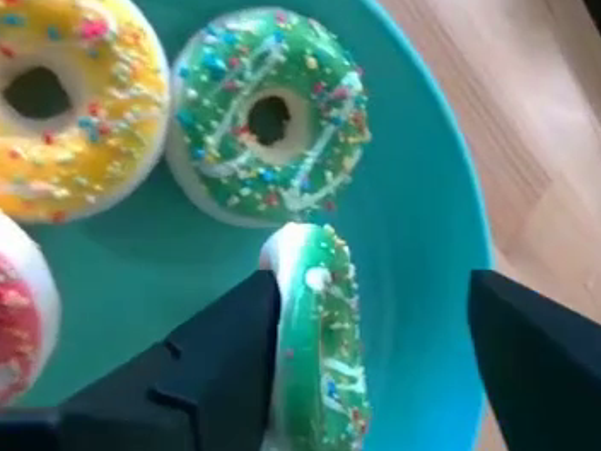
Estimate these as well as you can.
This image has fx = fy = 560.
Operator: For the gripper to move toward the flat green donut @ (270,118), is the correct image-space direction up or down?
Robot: up
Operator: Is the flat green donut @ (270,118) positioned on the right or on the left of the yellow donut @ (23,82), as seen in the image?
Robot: right
